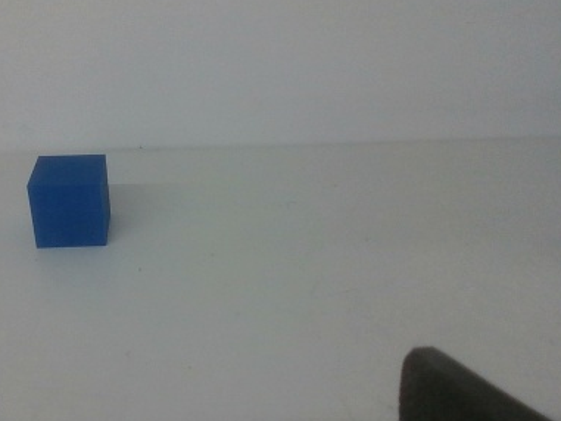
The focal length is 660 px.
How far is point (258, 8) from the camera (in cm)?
58.9
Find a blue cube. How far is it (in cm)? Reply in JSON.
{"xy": [68, 184], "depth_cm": 46.5}
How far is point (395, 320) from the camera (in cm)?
40.5
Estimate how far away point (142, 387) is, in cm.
36.2
